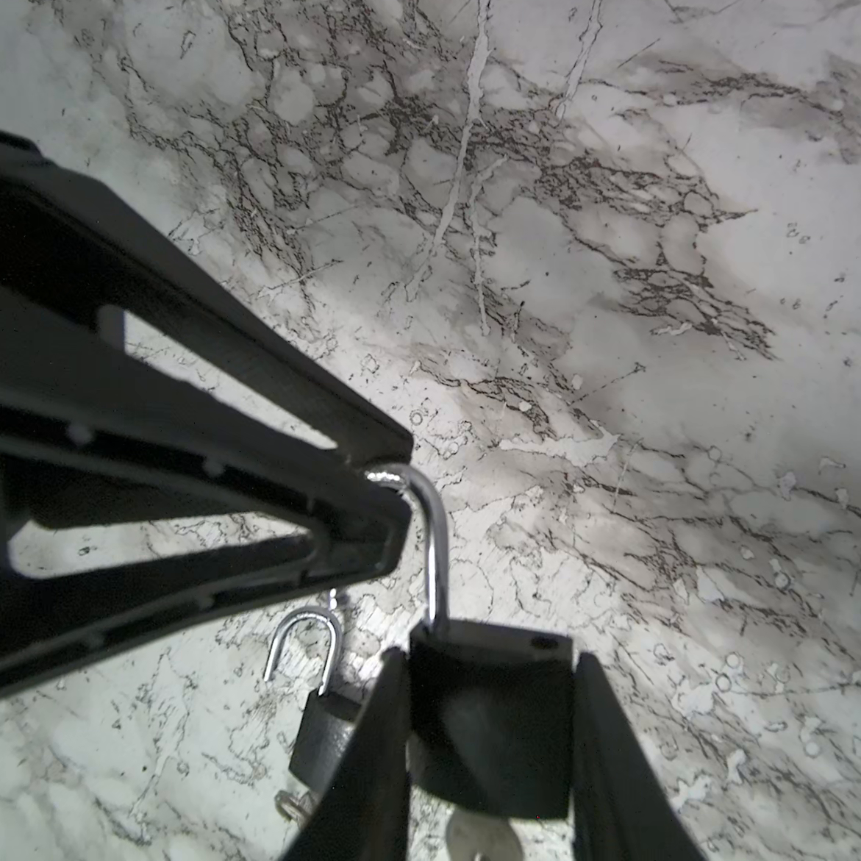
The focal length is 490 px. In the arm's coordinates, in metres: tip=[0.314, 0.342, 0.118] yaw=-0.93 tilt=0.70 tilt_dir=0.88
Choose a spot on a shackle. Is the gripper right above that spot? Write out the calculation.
Shackle: pixel (436, 560)
Spot straight below the gripper: (497, 683)
Error right in the image ≈ -0.012 m
Error up in the image ≈ 0.022 m
Image right, in the arm's axes = (cos(yaw), sin(yaw)) = (cos(-0.93), sin(-0.93)) = (0.598, -0.802)
Image up, in the arm's axes = (-sin(yaw), cos(yaw)) = (0.802, 0.598)
Move = error right × image right + error up × image up = -0.012 × (0.598, -0.802) + 0.022 × (0.802, 0.598) = (0.010, 0.023) m
Target = tip + move = (0.314, 0.342) + (0.010, 0.023) = (0.324, 0.365) m
Length of the move = √(0.010² + 0.023²) = 0.025 m
Lined up (within 0.02 m)? 0.025 ≥ 0.02, so no
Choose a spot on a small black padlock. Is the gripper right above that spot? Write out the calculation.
Small black padlock: pixel (489, 731)
Spot straight below the gripper: (497, 683)
Error right in the image ≈ 0.000 m
Error up in the image ≈ -0.005 m
Image right, in the arm's axes = (cos(yaw), sin(yaw)) = (cos(-0.93), sin(-0.93)) = (0.598, -0.802)
Image up, in the arm's axes = (-sin(yaw), cos(yaw)) = (0.802, 0.598)
Move = error right × image right + error up × image up = 0.000 × (0.598, -0.802) + (-0.005) × (0.802, 0.598) = (-0.004, -0.003) m
Target = tip + move = (0.314, 0.342) + (-0.004, -0.003) = (0.310, 0.339) m
Length of the move = √((-0.004)² + (-0.003)²) = 0.005 m
Lined up (within 0.02 m)? 0.005 < 0.02, so yes
